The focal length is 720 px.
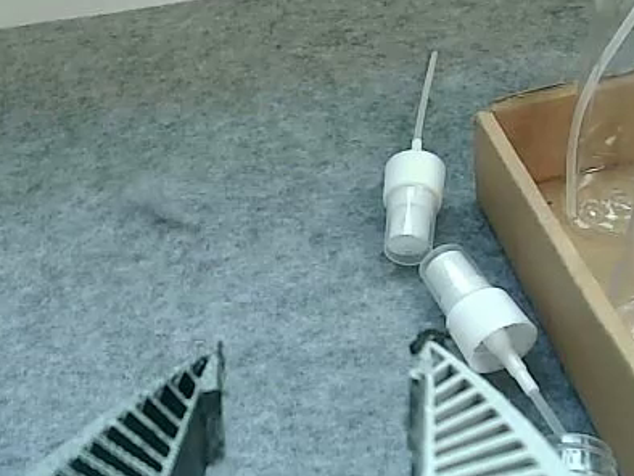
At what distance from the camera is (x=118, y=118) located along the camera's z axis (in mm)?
351

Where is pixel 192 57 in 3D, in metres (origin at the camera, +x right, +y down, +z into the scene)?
(-0.066, -0.095, 0.381)

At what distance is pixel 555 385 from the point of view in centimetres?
22.8

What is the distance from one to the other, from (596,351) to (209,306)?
128 millimetres

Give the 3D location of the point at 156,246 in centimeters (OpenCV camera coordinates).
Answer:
(-6.4, 0.3, 28.6)

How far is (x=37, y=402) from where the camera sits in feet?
0.79

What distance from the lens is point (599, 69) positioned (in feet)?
0.78

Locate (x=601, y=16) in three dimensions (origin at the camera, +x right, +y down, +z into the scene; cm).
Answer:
(8.3, -6.5, 22.8)

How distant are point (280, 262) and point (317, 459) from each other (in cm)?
8.2

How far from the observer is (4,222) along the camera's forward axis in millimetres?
306

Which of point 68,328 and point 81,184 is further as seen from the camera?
point 81,184

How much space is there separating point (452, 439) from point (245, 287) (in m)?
0.17

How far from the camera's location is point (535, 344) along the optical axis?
23.8 centimetres

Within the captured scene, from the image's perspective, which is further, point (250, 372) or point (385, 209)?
point (385, 209)

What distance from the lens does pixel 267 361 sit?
24.3cm

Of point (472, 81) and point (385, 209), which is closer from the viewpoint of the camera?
point (385, 209)

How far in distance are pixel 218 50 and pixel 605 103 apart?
0.656 ft

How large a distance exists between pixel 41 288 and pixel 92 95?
5.11 inches

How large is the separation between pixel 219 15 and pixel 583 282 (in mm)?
276

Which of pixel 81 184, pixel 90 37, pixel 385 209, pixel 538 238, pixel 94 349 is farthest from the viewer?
pixel 90 37

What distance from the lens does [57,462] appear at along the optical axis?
9.5cm

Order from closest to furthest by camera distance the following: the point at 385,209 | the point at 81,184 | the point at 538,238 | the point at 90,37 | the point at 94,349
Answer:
the point at 538,238 → the point at 94,349 → the point at 385,209 → the point at 81,184 → the point at 90,37

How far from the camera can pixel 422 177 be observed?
270mm
